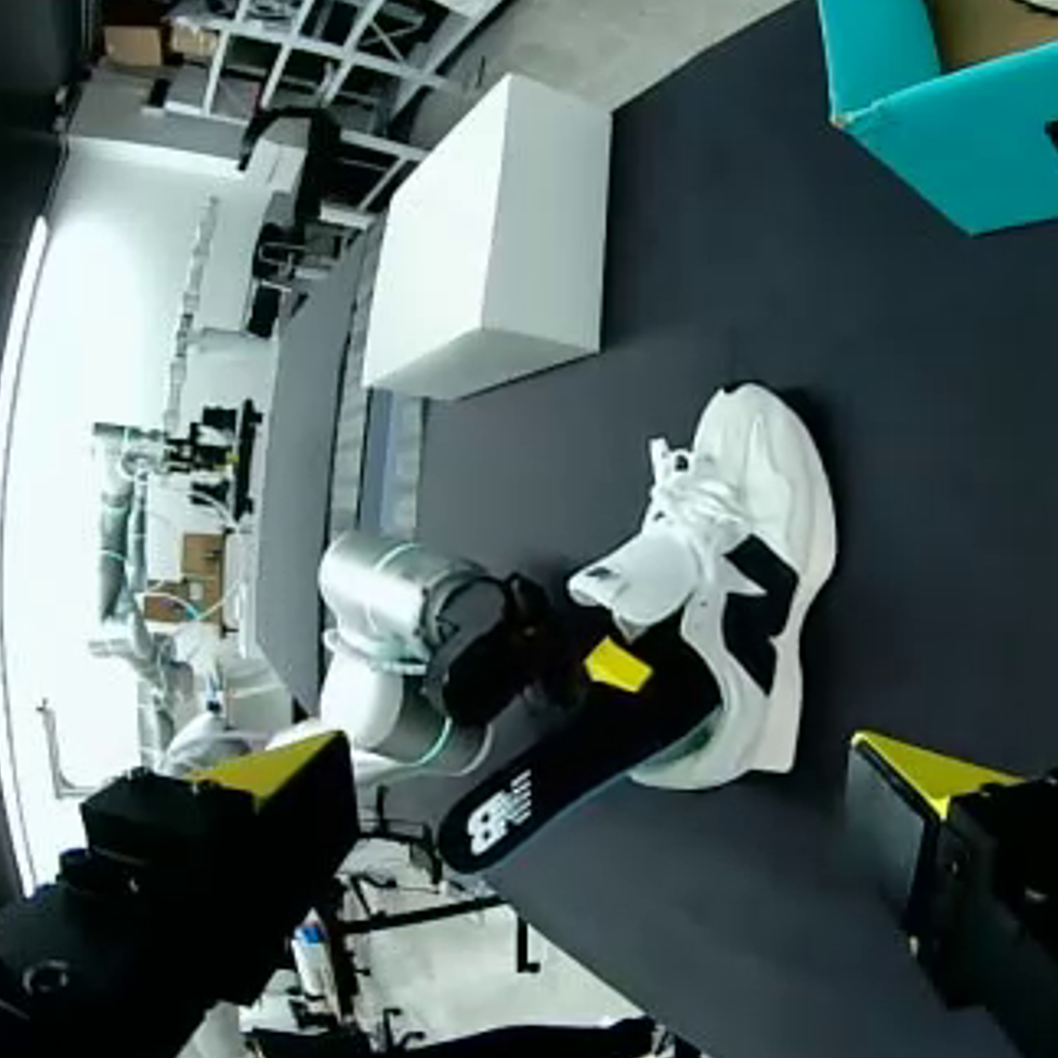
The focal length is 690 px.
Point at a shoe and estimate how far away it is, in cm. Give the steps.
Position in the image: (732, 555)
Edges: (598, 563), (807, 606)
Size in pixels = √((807 − 598)² + (606 − 563)²) = 213 px
Physical size ≈ 14.7 cm
Distance = focal length × physical size / size in pixels = 690 × 14.7 / 213 = 47.6 cm
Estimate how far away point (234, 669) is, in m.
3.971
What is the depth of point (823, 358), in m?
0.481
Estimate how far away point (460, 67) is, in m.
3.479
